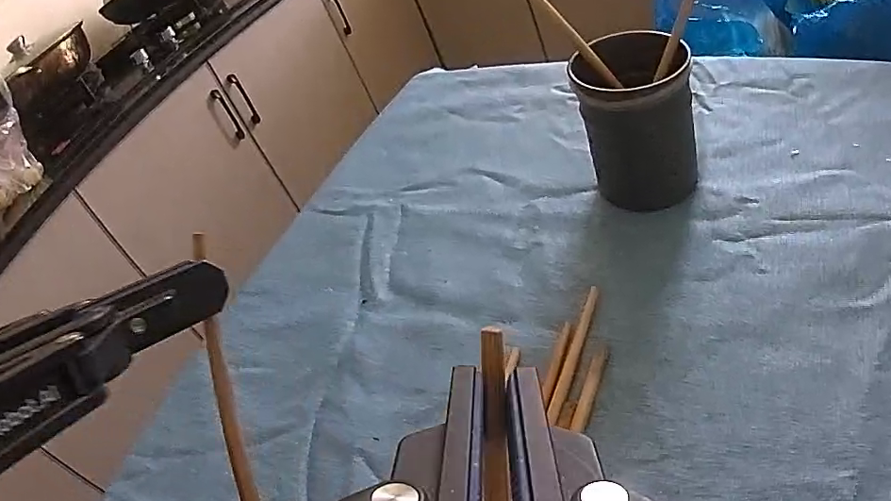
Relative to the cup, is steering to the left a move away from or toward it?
away from

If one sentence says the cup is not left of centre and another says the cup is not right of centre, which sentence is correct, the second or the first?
the first

